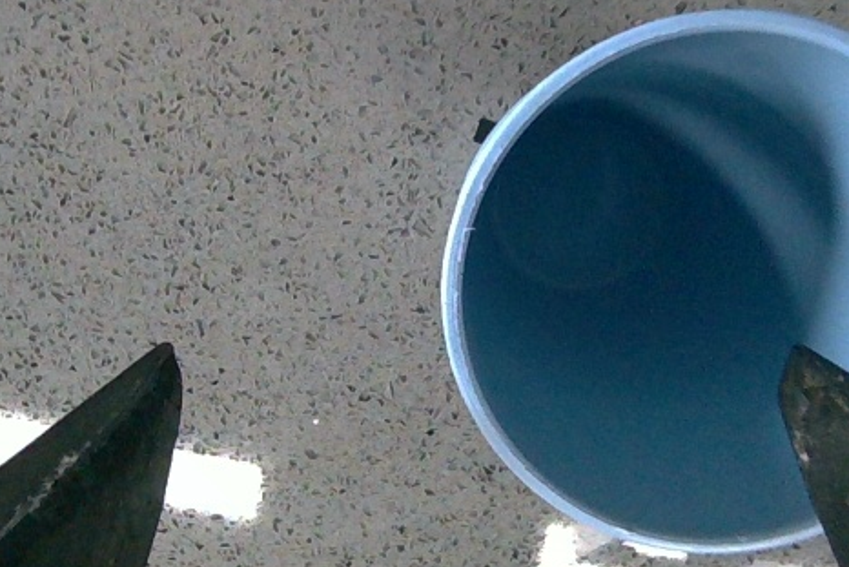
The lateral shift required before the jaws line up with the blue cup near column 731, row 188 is 7 cm to the right.
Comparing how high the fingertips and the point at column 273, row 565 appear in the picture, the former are higher.
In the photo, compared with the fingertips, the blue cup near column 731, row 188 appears higher.
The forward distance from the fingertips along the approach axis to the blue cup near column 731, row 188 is 7 cm.
